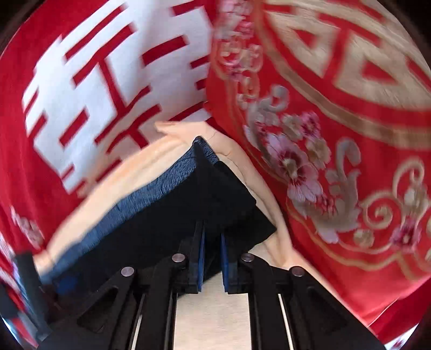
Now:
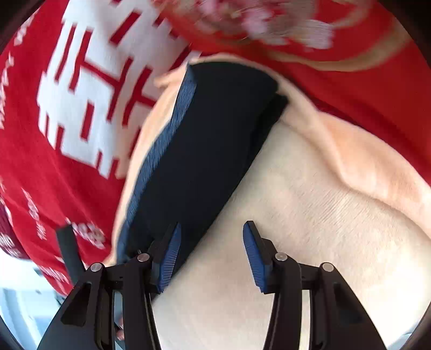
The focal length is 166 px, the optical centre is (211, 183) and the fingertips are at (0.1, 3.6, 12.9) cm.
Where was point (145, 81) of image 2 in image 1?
[147, 118]
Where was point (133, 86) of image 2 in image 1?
[135, 118]
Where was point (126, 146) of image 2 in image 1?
[99, 172]
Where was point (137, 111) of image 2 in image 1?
[124, 143]
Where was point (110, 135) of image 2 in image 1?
[89, 157]
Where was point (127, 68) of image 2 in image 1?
[139, 97]
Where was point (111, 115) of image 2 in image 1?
[100, 138]
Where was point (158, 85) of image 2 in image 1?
[157, 129]
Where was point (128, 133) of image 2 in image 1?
[106, 160]
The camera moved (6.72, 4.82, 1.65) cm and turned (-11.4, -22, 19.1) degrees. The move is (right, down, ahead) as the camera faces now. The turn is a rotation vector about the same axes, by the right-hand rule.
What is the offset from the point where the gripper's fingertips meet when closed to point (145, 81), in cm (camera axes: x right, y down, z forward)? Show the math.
Same point in image 1: (147, 118)
Lens distortion: too large to triangulate
Estimated depth: about 23.0 cm
Right of the camera: about -11.5 cm
Down from the camera: about -17.6 cm
Offset = (right, down, depth) - fingertips = (-11.5, -17.6, 23.0) - (0.1, 3.6, 12.9) = (-11.6, -21.2, 10.1) cm
Between the fingers? no
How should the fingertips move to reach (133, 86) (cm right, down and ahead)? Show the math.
Same point in image 1: (135, 118)
Lens distortion: too large to triangulate
Estimated depth: about 22.3 cm
Right of the camera: about -13.2 cm
Down from the camera: about -16.4 cm
Offset = (right, down, depth) - fingertips = (-13.2, -16.4, 22.3) - (0.1, 3.6, 12.9) = (-13.3, -20.0, 9.4) cm
Between the fingers? no
